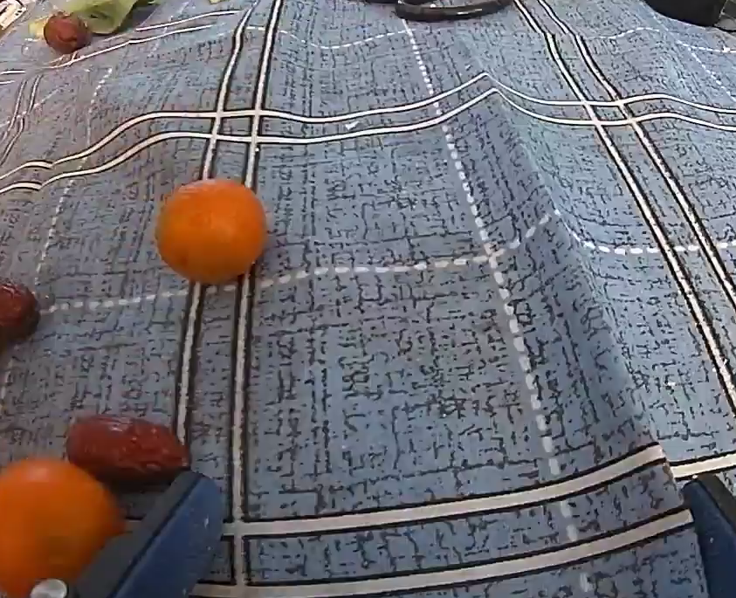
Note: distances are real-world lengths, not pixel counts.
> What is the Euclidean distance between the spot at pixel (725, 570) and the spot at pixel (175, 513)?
About 10.0 cm.
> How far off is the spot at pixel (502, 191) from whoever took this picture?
About 15.8 cm.
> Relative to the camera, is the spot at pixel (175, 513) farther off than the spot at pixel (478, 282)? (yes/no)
No.
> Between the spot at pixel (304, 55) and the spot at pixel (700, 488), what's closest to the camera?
The spot at pixel (700, 488).
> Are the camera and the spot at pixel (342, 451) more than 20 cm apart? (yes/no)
No.
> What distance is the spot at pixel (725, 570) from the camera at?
About 6.9 cm.
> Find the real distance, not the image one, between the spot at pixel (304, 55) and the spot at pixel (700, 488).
About 23.7 cm.
